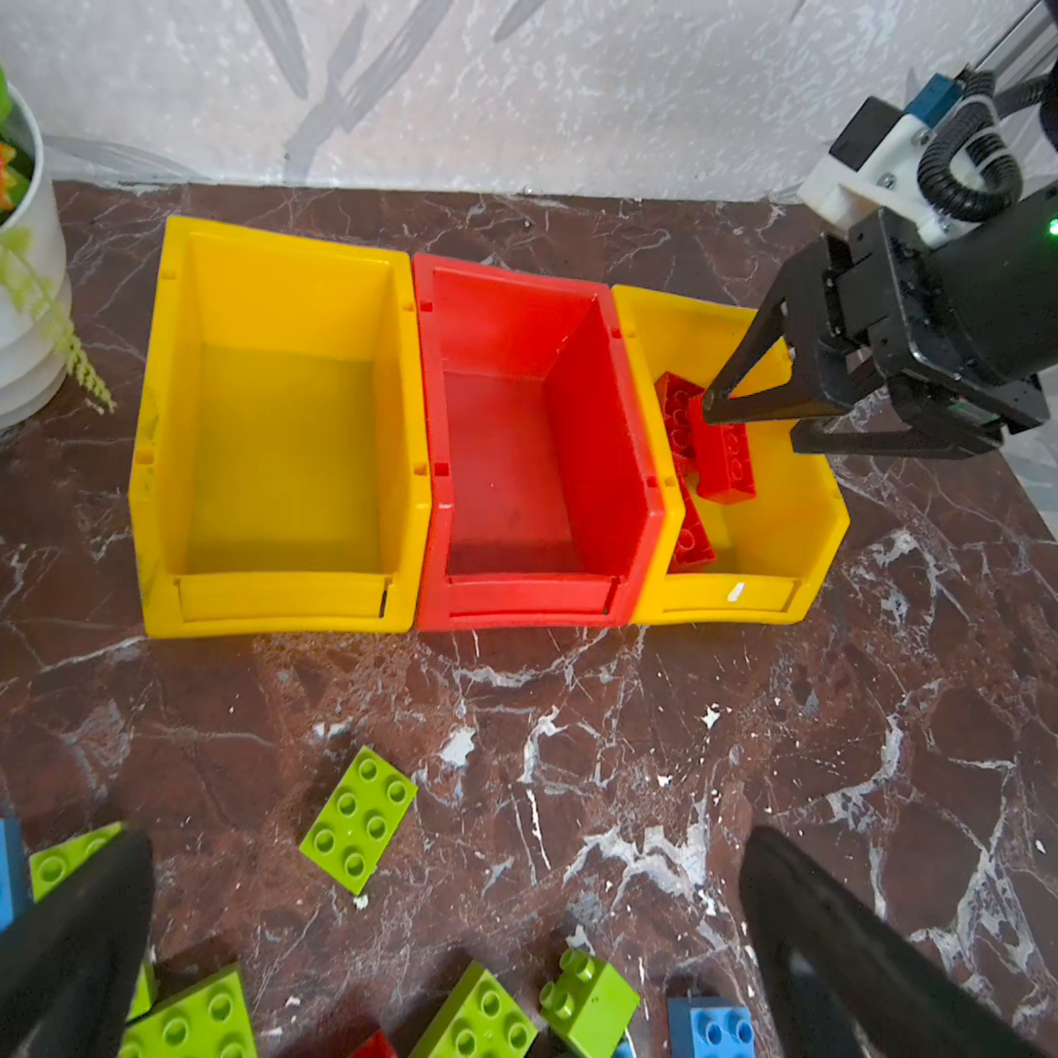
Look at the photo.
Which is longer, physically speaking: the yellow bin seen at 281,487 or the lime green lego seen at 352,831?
The yellow bin

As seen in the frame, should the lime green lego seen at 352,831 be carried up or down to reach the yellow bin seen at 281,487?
Up

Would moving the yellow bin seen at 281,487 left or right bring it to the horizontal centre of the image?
Right

